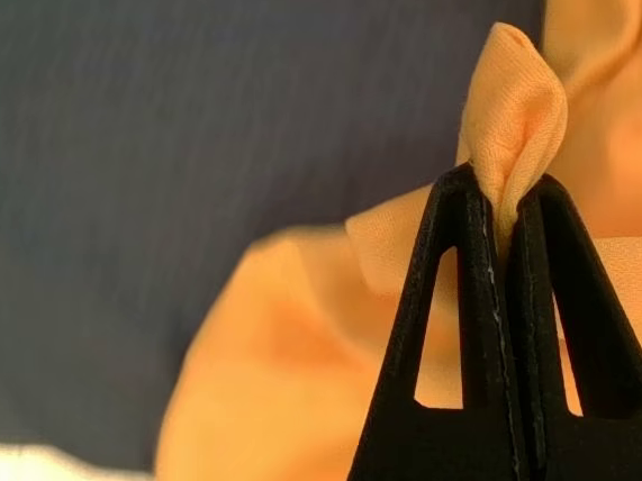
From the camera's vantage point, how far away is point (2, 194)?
20.4 cm

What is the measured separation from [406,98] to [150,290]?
3.36 inches

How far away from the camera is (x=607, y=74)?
5.53 inches

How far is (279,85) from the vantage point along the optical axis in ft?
0.61

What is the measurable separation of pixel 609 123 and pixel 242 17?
94 mm

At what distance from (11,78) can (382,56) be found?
0.309 feet

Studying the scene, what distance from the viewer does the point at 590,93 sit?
0.463 feet

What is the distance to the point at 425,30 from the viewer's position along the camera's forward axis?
178mm

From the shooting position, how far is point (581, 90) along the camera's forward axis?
0.464 feet

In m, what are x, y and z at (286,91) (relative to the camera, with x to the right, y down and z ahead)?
(-0.008, -0.038, 0.185)

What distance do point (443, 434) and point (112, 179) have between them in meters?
0.14

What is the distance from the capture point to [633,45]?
0.454 feet

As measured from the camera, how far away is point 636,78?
137 mm

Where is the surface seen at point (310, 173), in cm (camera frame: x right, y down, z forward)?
(-0.2, -1.7, 18.9)

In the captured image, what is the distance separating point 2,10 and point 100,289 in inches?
2.94

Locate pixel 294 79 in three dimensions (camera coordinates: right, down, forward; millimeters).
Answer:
(-6, -41, 185)

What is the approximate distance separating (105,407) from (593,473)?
0.561ft

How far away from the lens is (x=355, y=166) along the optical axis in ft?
0.61
